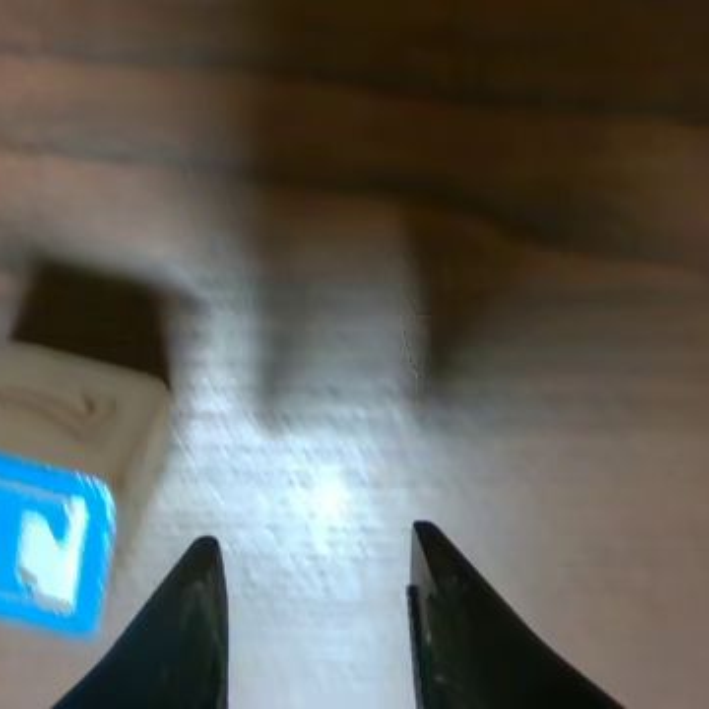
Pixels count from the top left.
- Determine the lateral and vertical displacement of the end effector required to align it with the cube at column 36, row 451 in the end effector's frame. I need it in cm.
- left by 3.6 cm, up by 2.2 cm
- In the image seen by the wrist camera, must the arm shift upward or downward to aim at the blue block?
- up
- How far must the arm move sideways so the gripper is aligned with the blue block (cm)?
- left by 4.0 cm
